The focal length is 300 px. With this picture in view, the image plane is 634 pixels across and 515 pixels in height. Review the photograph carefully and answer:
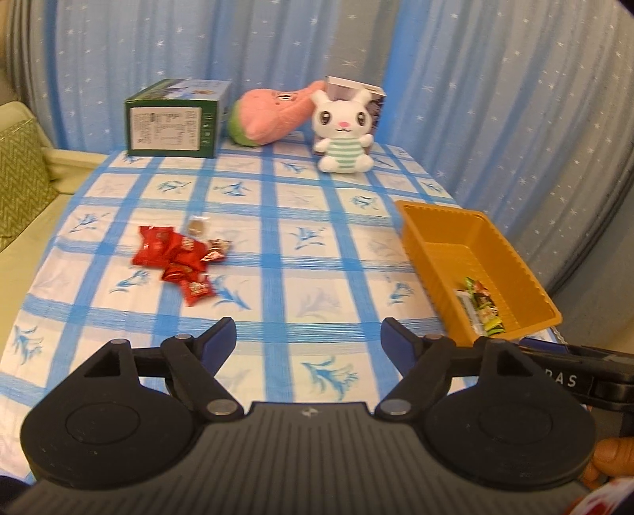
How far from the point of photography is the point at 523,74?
60.8cm

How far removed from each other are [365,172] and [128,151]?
21.18 inches

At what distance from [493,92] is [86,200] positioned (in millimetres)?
1077

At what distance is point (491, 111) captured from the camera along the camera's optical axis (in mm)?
722

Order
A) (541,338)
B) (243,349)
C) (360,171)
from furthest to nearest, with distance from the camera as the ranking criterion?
1. (360,171)
2. (541,338)
3. (243,349)

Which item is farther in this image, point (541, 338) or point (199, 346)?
point (541, 338)

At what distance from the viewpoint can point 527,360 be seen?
69 mm

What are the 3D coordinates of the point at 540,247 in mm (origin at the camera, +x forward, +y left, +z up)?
(1037, -1043, 14)

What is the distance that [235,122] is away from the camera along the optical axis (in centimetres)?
61.0

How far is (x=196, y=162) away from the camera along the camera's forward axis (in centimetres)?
55.8

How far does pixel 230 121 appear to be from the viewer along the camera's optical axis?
623 millimetres

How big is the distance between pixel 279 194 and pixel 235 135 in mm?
228

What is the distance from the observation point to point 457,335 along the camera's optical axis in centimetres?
32.1

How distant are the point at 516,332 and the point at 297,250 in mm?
322

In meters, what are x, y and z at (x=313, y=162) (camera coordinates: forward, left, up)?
(0.651, -0.010, 0.200)

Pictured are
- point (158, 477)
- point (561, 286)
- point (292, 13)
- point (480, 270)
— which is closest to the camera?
point (158, 477)

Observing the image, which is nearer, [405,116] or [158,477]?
[158,477]

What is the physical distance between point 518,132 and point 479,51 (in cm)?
32.5

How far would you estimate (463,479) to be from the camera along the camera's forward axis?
0.118 feet

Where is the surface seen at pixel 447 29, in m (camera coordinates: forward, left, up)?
(0.618, -0.408, 0.650)

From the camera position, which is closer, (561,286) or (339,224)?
(339,224)

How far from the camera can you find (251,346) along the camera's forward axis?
11.74 inches

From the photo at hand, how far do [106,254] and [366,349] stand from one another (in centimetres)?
36.1
